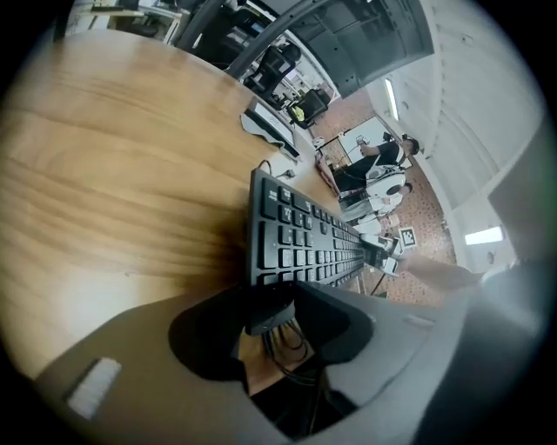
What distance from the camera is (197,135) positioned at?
123 millimetres

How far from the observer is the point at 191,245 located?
9.2 centimetres

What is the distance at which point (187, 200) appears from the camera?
0.327 ft

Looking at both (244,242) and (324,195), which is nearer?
(244,242)

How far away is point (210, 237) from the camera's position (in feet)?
0.346

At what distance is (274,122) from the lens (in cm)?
26.8

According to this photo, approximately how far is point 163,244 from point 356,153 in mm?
2963

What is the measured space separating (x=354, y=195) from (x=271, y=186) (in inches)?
142.42

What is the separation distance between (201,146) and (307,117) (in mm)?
3133

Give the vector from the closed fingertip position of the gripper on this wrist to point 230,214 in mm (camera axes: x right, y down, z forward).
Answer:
(-54, -61, 17)

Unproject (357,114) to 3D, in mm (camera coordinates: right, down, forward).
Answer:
(2631, -3528, 3151)

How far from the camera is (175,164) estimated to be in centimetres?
9.8

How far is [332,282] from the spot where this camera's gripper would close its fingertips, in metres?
0.071

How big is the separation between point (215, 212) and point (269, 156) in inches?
6.07

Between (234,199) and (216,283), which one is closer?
(216,283)

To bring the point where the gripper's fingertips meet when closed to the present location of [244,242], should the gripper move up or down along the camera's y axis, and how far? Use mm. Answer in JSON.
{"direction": "up", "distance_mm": 33}

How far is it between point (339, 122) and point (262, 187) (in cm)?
525.0

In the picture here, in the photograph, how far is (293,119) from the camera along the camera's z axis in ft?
6.943

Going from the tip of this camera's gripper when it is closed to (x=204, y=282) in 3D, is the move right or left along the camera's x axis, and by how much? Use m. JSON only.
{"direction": "left", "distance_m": 0.064}

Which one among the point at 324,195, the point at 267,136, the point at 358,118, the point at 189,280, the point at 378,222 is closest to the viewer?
the point at 189,280

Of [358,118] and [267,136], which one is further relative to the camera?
[358,118]

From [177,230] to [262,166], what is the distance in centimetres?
15.0

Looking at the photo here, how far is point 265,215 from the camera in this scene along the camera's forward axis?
103mm

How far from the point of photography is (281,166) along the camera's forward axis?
0.776 feet

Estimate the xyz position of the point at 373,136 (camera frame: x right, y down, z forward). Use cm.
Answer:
(185.6, -165.0, 189.6)

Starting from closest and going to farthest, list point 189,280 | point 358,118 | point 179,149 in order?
point 189,280 → point 179,149 → point 358,118

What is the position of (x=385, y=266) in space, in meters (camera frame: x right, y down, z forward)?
(0.325, 0.132, 0.313)
